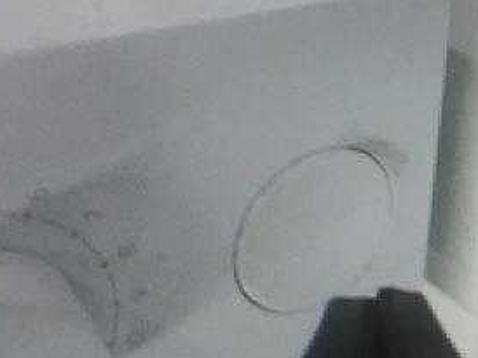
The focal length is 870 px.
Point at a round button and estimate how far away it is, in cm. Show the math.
Pixel: (314, 227)
Edge pixels: (258, 305), (371, 154)
Size in the image = sqrt((371 - 258)**2 + (305 - 154)**2) = 189 px
Real size ~ 3.5 cm
Distance = focal length * real size / size in the image = 870 * 3.5 / 189 = 16.1 cm
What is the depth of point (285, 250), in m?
0.16
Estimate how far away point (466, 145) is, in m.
0.20
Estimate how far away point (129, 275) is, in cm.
14.2
